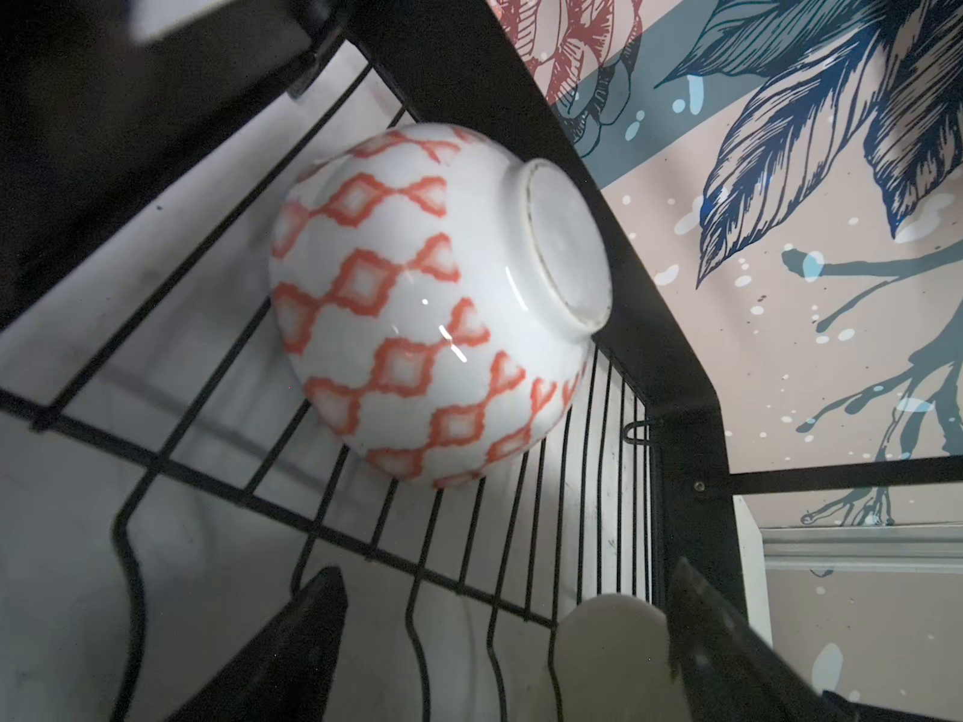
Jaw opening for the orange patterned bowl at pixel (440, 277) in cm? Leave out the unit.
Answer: 9.5
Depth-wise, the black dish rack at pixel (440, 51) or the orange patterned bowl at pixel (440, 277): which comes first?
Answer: orange patterned bowl
